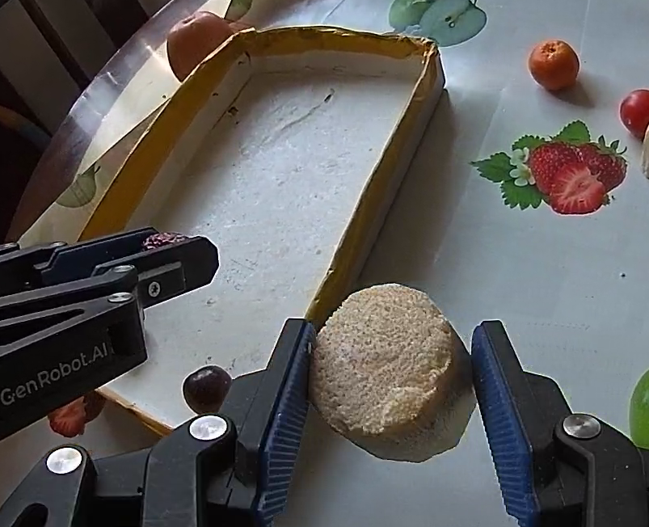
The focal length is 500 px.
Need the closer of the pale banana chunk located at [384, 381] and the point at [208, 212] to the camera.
pale banana chunk located at [384, 381]
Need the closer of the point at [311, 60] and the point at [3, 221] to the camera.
point at [311, 60]
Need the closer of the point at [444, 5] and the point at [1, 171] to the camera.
point at [444, 5]
